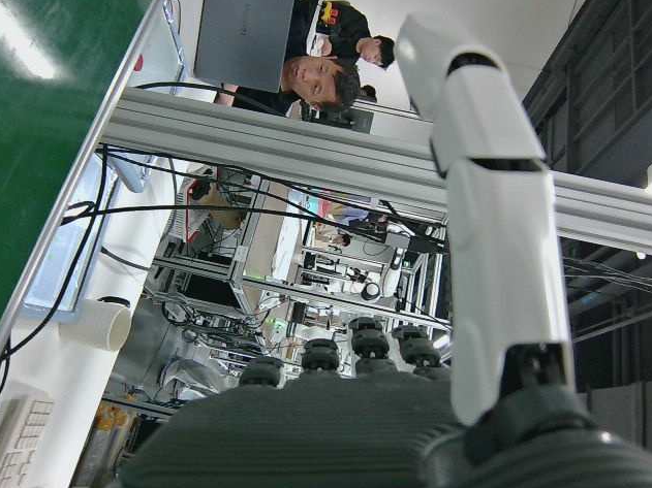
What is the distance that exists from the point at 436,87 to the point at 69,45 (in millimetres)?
268

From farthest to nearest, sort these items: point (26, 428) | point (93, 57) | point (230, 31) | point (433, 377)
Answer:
point (230, 31) > point (26, 428) > point (93, 57) > point (433, 377)

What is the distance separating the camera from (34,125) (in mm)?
282

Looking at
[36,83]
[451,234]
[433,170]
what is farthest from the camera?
[433,170]

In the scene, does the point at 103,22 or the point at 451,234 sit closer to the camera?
the point at 451,234

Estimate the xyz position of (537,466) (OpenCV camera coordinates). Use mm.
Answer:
(35, 37, 79)

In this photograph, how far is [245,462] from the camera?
0.09m

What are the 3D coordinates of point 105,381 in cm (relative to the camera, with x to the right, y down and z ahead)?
(-49.3, 30.8, 107.1)

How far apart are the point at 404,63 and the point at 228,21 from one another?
3.930 feet

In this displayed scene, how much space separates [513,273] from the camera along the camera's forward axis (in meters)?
0.09

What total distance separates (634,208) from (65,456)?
3.522 ft

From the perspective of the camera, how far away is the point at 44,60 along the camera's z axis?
0.911ft

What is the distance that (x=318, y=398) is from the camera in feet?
0.36

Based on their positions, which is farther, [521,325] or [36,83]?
[36,83]

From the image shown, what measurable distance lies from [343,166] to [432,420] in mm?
417

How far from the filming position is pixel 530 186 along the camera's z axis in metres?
0.10

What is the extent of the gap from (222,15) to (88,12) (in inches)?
38.87

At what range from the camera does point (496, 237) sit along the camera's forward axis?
0.315 ft

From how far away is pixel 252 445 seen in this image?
94 mm

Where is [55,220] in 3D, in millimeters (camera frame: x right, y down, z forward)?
(-182, -16, 323)

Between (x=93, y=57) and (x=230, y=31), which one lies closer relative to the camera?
(x=93, y=57)

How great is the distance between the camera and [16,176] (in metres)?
0.28

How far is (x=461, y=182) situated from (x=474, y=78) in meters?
0.03
